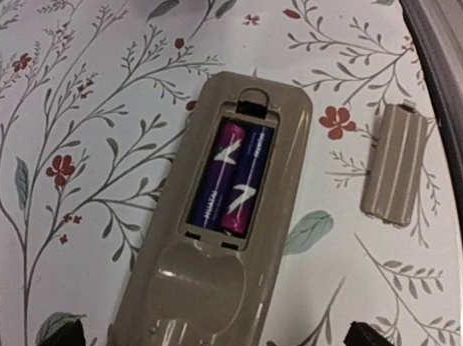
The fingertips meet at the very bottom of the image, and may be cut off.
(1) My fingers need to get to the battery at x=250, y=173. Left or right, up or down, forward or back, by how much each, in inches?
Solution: Right by 0.5 inches; up by 1.3 inches; forward by 1.9 inches.
